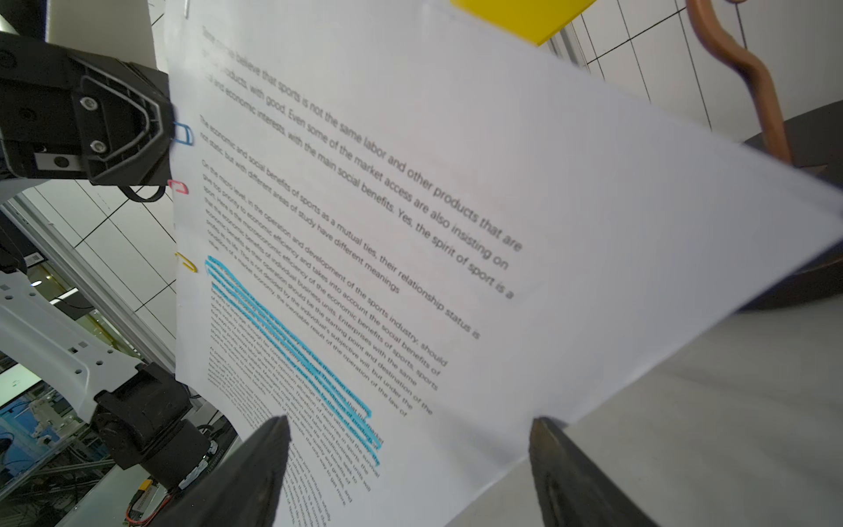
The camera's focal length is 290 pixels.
**Question:** Which side of the blue paperclip seen at x=182, y=134 is its near side to the gripper, left or right, as the camera sees it?
**Answer:** right

**Question:** Which half of the picture (right or left) would you mask so that the pink paperclip seen at x=178, y=187 disappears?
**Answer:** left

